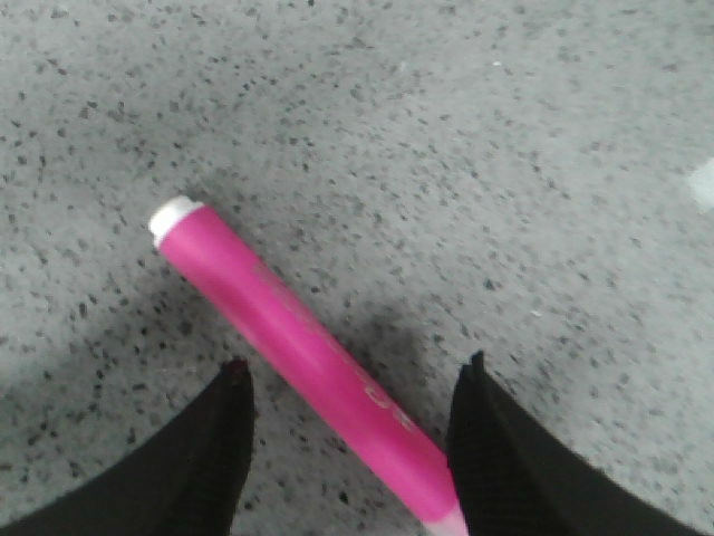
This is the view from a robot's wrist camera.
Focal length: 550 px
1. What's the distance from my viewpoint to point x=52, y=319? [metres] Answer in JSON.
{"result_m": 0.129}
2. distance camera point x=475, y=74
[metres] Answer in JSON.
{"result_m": 0.160}
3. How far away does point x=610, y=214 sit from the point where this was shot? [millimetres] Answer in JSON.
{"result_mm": 162}
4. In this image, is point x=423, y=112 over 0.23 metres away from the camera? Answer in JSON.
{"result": false}
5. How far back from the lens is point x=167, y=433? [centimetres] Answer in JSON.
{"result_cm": 8.2}
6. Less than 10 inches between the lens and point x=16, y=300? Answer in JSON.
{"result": true}
